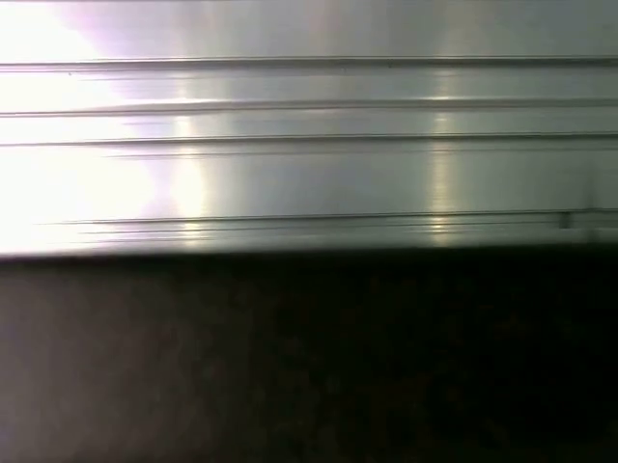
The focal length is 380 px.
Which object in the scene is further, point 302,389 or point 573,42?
point 573,42

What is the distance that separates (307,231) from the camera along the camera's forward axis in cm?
19.0

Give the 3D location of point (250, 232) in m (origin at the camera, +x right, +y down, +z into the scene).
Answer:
(-0.028, -0.002, 0.189)

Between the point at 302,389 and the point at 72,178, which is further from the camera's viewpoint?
the point at 72,178

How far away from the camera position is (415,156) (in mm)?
195

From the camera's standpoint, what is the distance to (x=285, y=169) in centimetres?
19.3

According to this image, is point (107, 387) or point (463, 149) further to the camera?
point (463, 149)

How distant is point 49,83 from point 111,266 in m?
0.10

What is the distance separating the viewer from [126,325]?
16.1 cm

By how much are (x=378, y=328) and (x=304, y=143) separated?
9.7cm

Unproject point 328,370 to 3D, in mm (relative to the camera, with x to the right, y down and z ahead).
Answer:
(9, 57, 162)

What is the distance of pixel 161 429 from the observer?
6.30 inches

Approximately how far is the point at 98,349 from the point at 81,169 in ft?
0.29

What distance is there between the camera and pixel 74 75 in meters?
0.19

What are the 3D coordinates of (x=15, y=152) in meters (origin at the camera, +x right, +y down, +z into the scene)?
(-0.145, -0.042, 0.188)

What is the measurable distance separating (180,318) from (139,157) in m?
0.09

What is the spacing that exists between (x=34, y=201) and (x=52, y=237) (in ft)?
0.07

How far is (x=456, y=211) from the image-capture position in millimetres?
192

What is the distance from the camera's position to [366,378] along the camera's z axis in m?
0.16

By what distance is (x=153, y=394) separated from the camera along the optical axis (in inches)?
6.32

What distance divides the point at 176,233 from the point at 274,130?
0.07 meters
